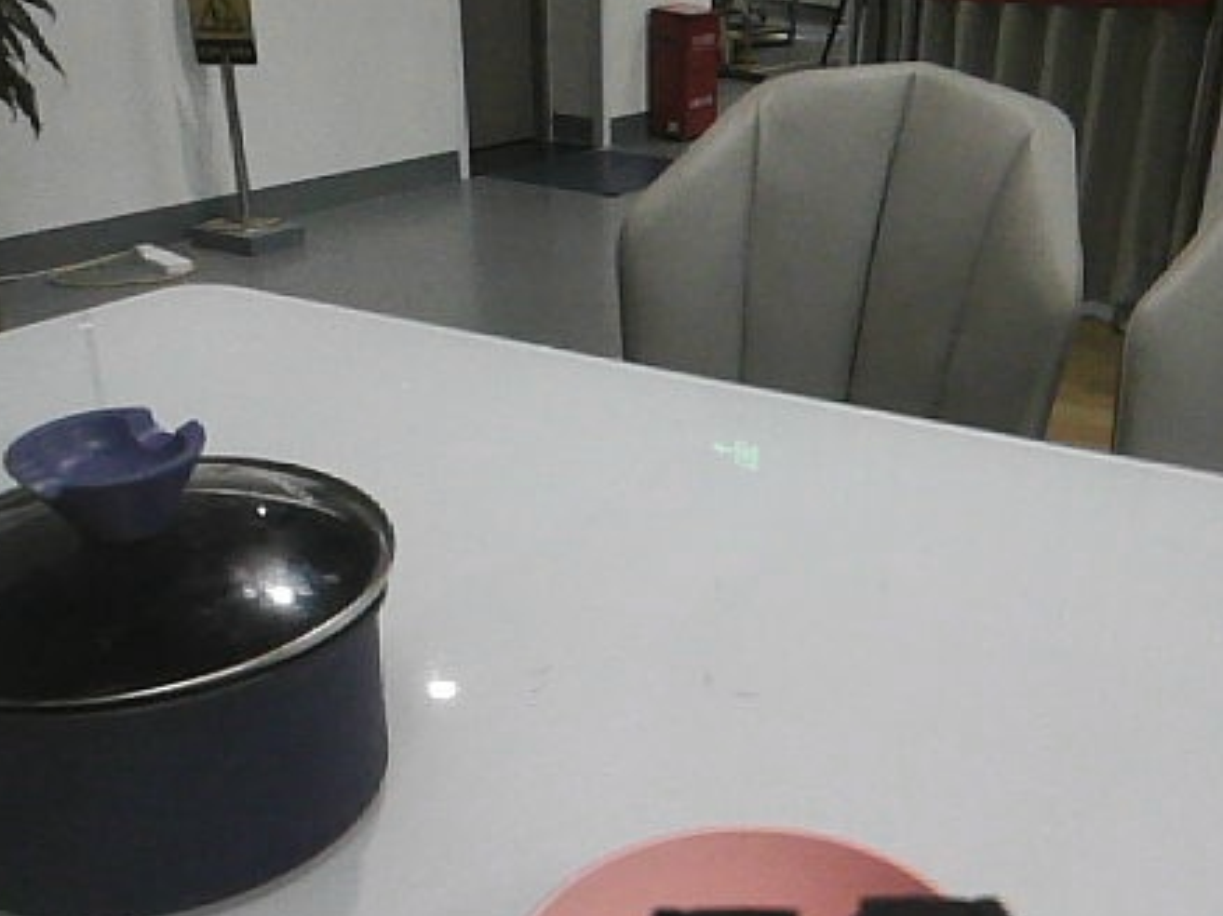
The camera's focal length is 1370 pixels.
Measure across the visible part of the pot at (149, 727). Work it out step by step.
Actual size ≈ 17.1 cm
Opposite edges: (152, 417), (152, 914)
Size in pixels = 914 - 417 = 497 px
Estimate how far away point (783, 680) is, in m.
0.628
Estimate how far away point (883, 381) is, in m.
1.453
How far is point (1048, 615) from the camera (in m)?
0.699
